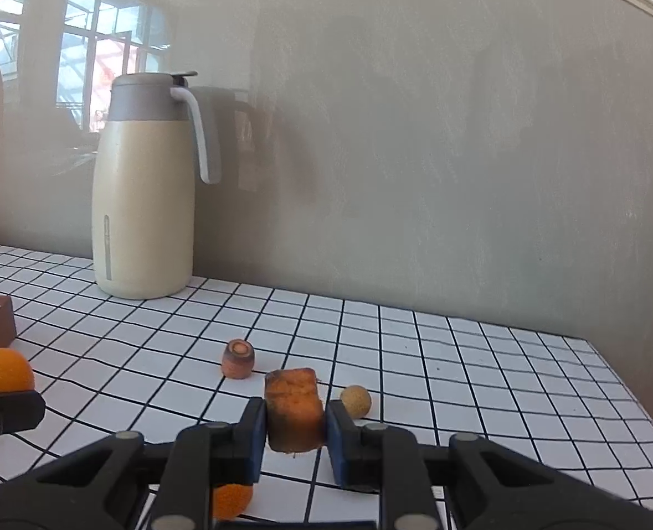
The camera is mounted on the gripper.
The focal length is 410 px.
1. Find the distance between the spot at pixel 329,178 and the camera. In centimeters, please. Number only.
53.7
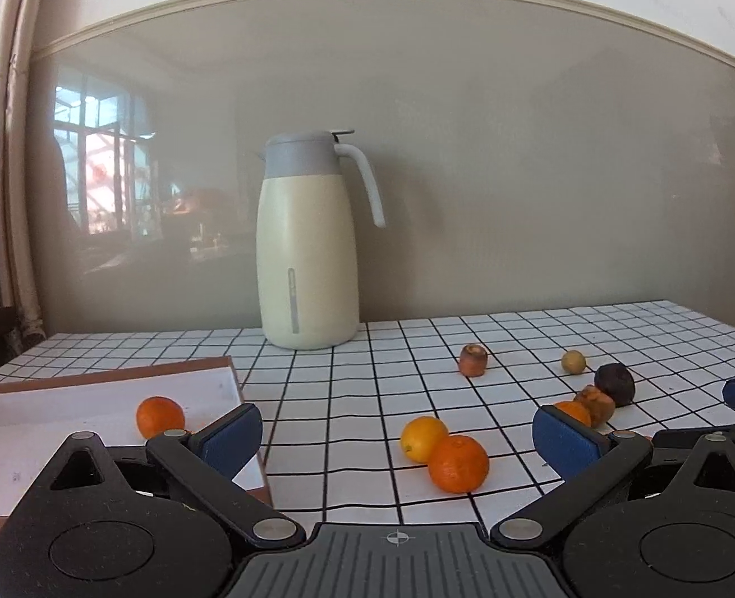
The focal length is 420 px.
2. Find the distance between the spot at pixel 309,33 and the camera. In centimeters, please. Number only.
56.1
